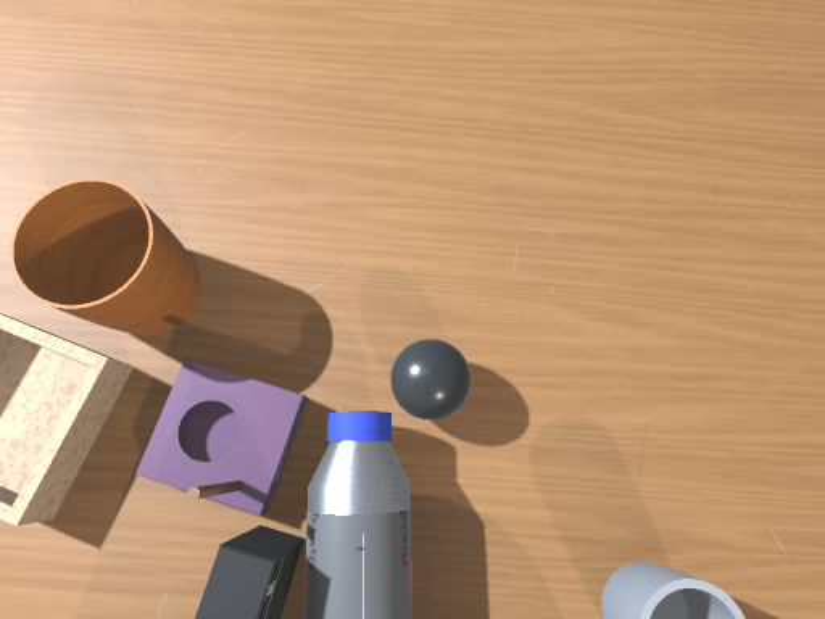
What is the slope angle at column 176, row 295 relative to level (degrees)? 87
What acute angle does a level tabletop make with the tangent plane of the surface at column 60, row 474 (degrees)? 90
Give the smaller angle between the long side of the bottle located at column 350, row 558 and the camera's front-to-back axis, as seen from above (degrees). 4
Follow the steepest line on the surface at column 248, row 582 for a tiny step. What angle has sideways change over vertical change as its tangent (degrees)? 90
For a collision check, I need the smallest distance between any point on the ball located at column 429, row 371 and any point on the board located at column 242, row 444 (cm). 4.3
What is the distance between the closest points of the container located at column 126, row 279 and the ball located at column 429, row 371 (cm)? 11.2
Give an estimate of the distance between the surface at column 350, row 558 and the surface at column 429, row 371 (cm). 8.5
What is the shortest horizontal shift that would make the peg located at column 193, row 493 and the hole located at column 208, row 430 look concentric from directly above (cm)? 3.0
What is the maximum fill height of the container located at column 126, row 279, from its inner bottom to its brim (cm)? 6.3
